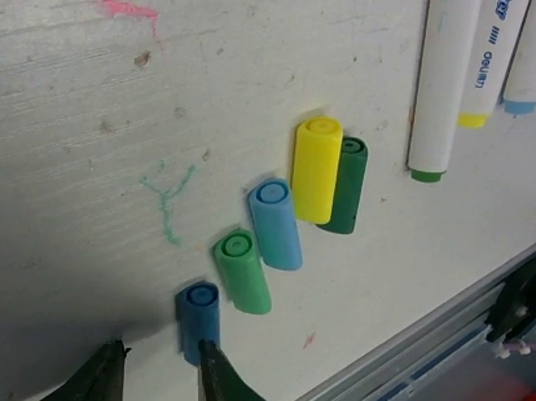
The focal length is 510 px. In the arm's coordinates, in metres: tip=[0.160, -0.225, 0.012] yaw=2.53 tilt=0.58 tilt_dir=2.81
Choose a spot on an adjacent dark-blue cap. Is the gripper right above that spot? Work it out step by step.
Adjacent dark-blue cap: pixel (197, 314)
Spot straight below the gripper: (151, 329)
Offset right in the picture: about 0.011 m
Offset up in the picture: about 0.007 m
Picture right, in the arm's axes = (cos(yaw), sin(yaw)) = (cos(2.53), sin(2.53)) = (-0.819, 0.574)
Picture up, in the arm's axes = (-sin(yaw), cos(yaw)) = (-0.574, -0.819)
Move = offset right * picture right + offset up * picture up = 0.011 * (-0.819, 0.574) + 0.007 * (-0.574, -0.819) = (-0.013, 0.001) m
Goal = tip + move = (0.160, -0.225) + (-0.013, 0.001) = (0.147, -0.224) m
Distance to move = sqrt((-0.013)^2 + 0.001^2) = 0.013 m
Lined up (within 0.02 m)? 0.013 < 0.02, so yes
